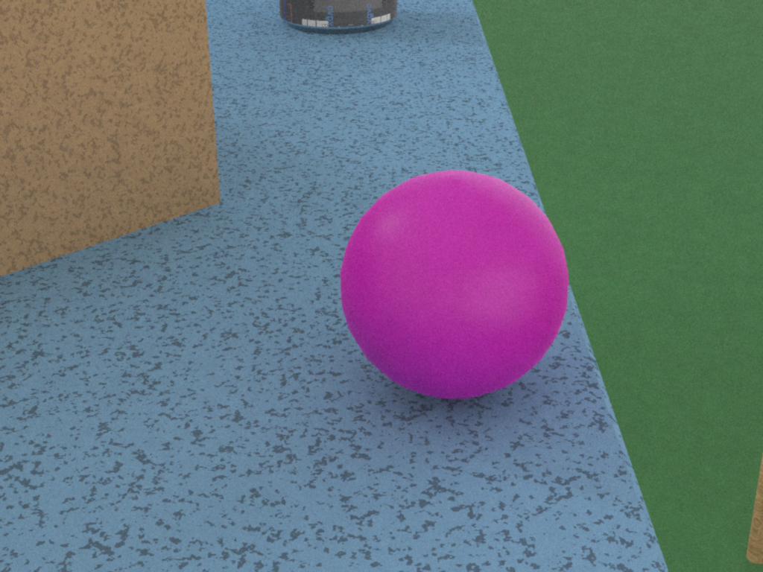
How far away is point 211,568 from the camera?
0.783 feet

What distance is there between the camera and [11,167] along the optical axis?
0.356 m

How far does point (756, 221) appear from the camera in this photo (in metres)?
2.720

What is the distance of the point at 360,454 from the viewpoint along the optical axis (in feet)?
0.903

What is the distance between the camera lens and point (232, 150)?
46.9 cm

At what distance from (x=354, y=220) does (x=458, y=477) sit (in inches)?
6.04

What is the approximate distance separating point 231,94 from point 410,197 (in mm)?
281

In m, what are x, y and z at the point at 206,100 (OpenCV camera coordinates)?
(-0.060, -0.064, 0.400)

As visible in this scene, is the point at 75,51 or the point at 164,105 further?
the point at 164,105

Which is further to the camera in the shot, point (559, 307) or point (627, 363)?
point (627, 363)

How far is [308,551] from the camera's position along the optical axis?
0.243 meters

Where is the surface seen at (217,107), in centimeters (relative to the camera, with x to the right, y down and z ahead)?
(-7.3, -7.9, 52.1)

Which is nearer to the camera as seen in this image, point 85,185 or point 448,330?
point 448,330

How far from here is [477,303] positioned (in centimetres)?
26.4

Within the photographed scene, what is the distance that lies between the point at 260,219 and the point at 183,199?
28 millimetres

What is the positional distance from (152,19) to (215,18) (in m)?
0.309

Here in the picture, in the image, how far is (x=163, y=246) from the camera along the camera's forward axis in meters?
0.385
